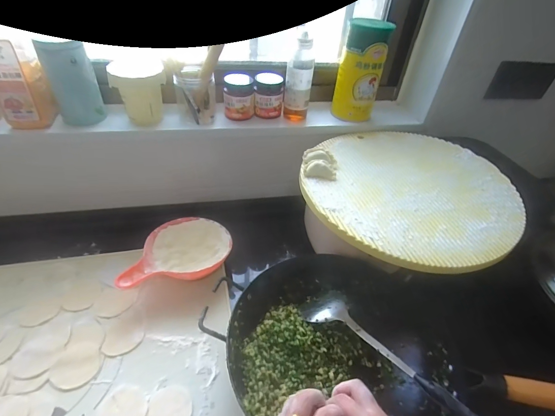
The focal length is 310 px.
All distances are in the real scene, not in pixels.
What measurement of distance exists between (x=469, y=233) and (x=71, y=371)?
680 mm

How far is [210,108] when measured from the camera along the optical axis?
69.6 cm

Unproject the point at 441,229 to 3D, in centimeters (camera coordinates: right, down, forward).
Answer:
(27.2, 3.6, 51.8)

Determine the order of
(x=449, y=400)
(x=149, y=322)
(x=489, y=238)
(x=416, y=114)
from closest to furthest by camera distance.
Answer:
(x=449, y=400), (x=489, y=238), (x=149, y=322), (x=416, y=114)

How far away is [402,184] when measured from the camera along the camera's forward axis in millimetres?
602

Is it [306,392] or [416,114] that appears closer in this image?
[306,392]

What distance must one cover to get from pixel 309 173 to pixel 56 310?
537 mm

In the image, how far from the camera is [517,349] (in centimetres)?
63.3

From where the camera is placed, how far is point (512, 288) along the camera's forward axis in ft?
2.059

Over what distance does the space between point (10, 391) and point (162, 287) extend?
259 millimetres

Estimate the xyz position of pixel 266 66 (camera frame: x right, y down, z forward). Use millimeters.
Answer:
(-26, -348, 765)

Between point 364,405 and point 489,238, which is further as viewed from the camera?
point 489,238

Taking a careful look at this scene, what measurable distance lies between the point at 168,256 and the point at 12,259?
0.704 meters

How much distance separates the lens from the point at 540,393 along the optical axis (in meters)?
0.411

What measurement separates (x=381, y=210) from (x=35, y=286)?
26.78 inches

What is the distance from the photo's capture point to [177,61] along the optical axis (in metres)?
0.664

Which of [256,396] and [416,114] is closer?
[256,396]

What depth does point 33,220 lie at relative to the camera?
40.96 inches

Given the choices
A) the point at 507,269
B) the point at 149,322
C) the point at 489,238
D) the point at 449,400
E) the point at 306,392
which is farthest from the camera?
the point at 507,269

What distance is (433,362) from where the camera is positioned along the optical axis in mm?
497

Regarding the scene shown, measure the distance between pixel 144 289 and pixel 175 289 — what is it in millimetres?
59

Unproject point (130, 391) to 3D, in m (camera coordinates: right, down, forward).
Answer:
(-0.227, 0.284, 0.483)

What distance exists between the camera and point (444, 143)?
0.706m
